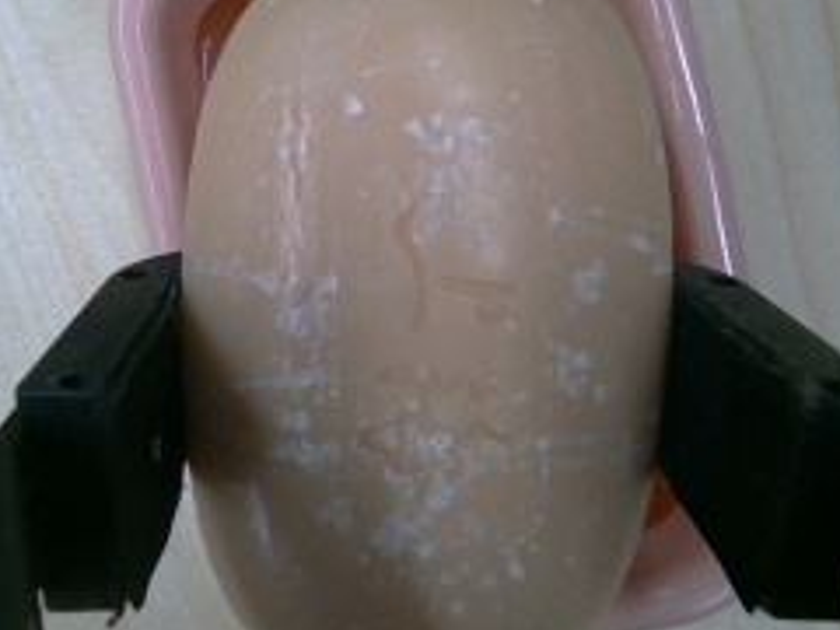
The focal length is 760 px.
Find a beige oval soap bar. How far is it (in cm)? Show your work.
Position in the image: (428, 267)
Edge pixels: (187, 300), (666, 300)
Span in pixels = 666 - 187 = 479 px
Actual span ~ 4.8 cm
Distance = focal length * actual span / span in pixels = 760 * 4.8 / 479 = 7.6 cm
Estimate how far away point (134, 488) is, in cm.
7.0
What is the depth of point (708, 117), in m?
0.11
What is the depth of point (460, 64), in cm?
7.0
